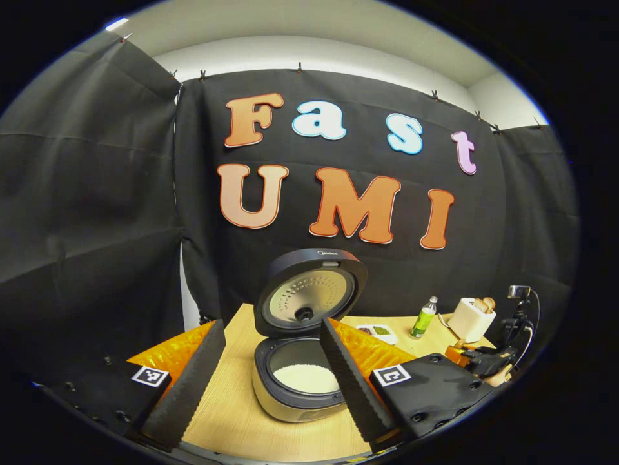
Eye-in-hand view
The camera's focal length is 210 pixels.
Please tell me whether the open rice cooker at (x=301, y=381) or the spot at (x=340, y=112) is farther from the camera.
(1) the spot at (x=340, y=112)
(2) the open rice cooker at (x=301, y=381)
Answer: 1
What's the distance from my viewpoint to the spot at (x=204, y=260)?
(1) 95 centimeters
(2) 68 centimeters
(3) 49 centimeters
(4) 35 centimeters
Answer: 1
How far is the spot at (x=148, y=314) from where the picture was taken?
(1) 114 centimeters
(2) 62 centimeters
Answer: 2
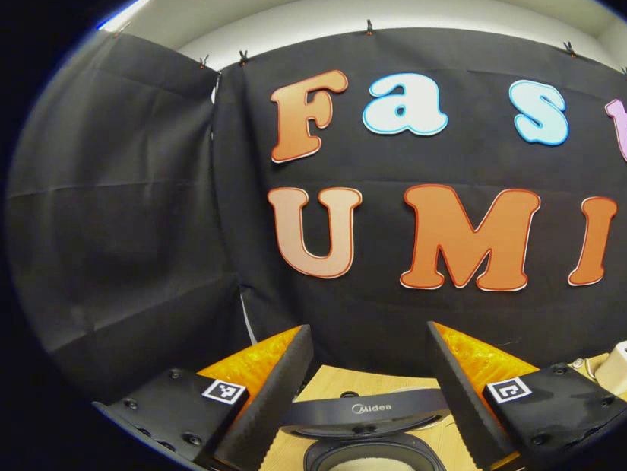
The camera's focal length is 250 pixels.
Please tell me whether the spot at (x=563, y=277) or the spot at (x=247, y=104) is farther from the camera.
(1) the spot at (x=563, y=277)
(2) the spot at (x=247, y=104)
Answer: 2
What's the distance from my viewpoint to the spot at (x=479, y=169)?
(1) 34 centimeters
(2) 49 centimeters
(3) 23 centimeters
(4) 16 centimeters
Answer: 2
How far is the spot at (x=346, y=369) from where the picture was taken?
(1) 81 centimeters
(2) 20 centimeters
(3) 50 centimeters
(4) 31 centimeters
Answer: 1
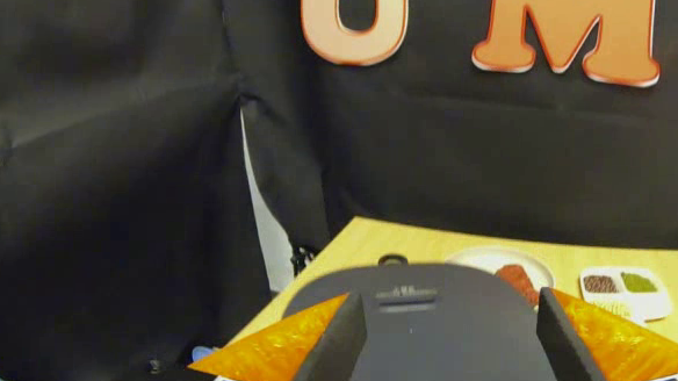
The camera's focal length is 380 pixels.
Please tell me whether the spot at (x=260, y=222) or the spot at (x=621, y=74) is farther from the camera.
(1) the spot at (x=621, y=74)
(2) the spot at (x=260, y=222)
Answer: 2
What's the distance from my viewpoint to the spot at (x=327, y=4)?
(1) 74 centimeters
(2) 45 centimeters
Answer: 1
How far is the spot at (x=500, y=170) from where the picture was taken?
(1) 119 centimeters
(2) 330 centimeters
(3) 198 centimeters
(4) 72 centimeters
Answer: 4
